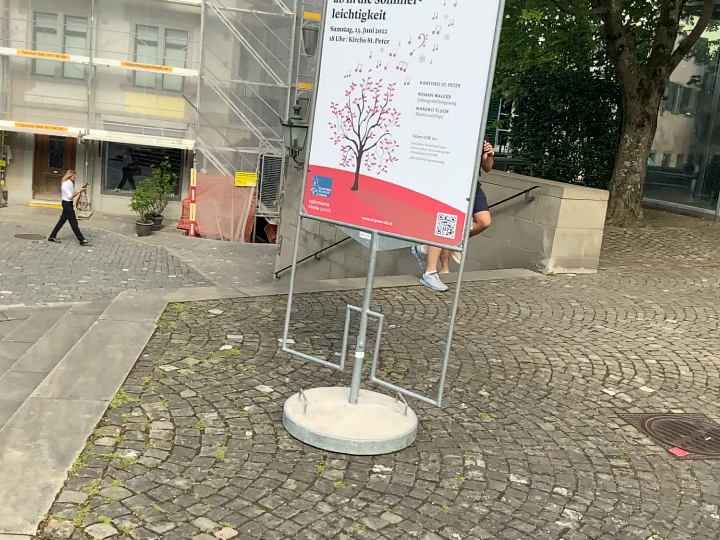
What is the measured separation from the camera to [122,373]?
3.75 metres

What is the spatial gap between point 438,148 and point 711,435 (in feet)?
6.90

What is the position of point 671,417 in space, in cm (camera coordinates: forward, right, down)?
(413, 167, 79)

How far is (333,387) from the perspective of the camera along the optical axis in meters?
3.84

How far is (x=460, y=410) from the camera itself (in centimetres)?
392

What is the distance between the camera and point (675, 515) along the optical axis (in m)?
3.07

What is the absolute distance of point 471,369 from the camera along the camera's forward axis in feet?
14.9

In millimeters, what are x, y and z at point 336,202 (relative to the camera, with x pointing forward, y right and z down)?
(3658, -108, -319)

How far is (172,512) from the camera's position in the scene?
2687 millimetres

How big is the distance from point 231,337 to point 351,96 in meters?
1.70

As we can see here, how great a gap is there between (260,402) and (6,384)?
1.26 meters

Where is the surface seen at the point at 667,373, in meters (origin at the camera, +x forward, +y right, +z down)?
(4.78, 1.91, 0.64)

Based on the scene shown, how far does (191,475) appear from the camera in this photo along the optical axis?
2951mm

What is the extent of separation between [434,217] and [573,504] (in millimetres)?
1302

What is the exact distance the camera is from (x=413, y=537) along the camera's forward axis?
2680 mm

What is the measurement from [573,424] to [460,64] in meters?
1.89

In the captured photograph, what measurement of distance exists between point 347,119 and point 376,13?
49cm

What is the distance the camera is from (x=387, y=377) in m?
4.23
